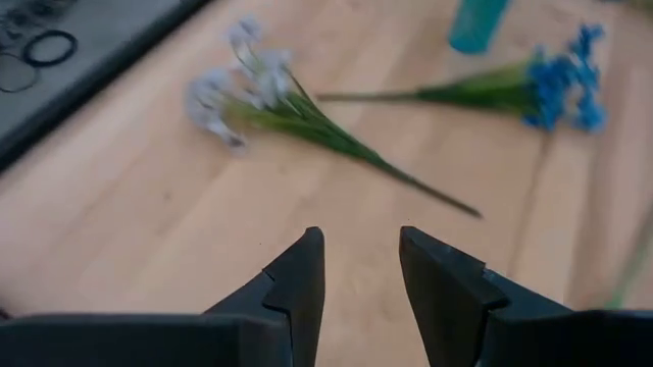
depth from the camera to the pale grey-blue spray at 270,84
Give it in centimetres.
41.4
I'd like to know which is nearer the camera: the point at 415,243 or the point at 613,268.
point at 415,243
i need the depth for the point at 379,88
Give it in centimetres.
40.5
